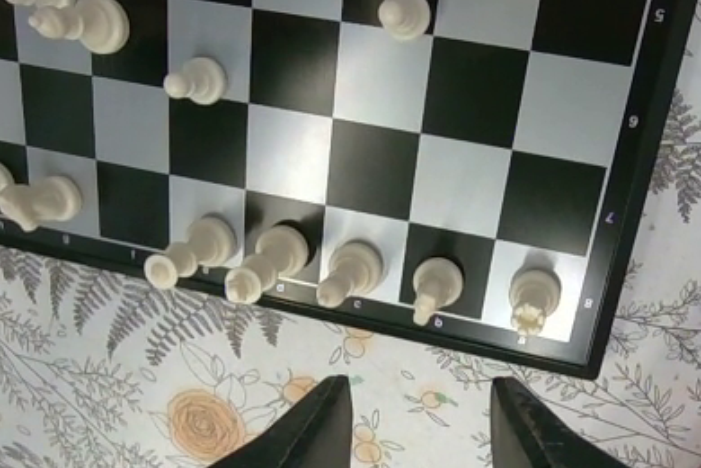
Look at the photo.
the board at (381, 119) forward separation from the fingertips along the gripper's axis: 123 mm
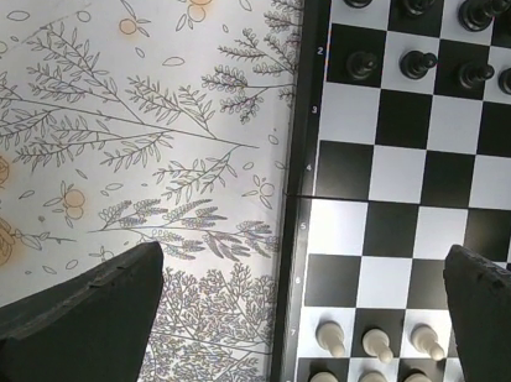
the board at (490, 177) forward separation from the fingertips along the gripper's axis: 114 mm
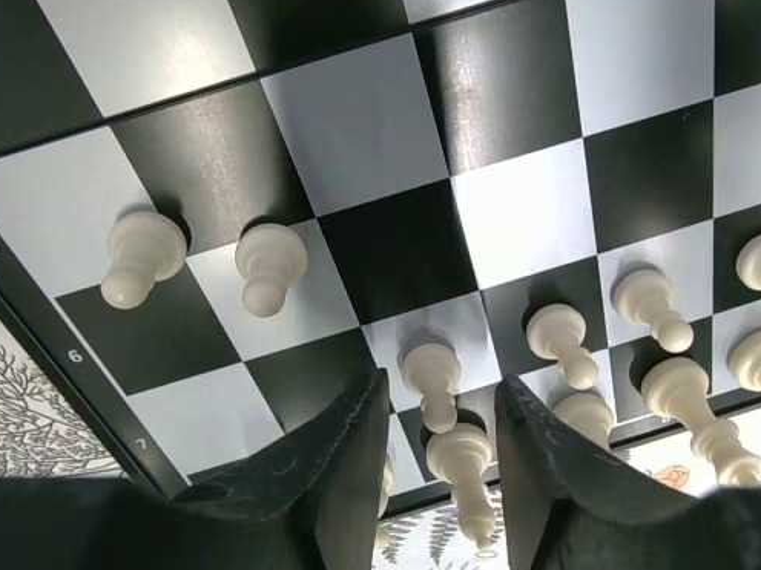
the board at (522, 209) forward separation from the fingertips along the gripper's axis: 28 mm
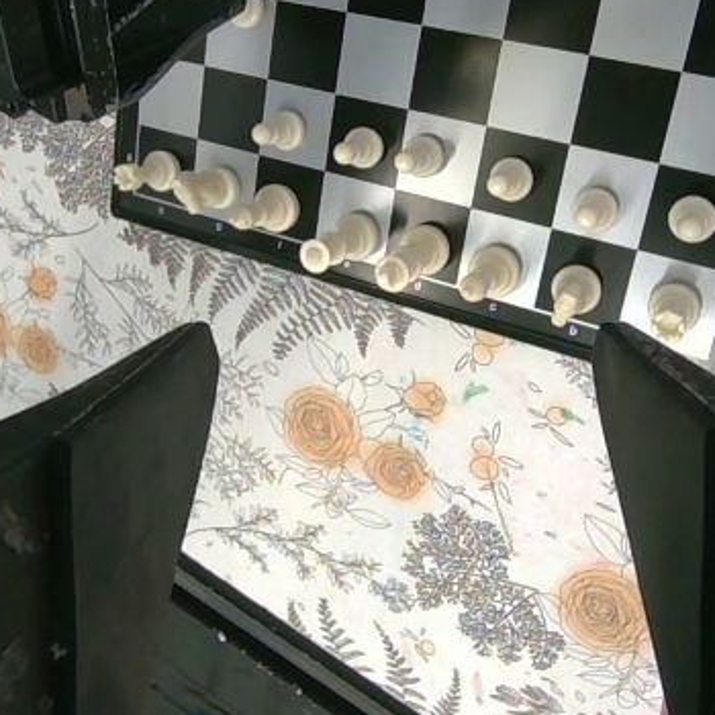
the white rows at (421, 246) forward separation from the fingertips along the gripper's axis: 114 mm
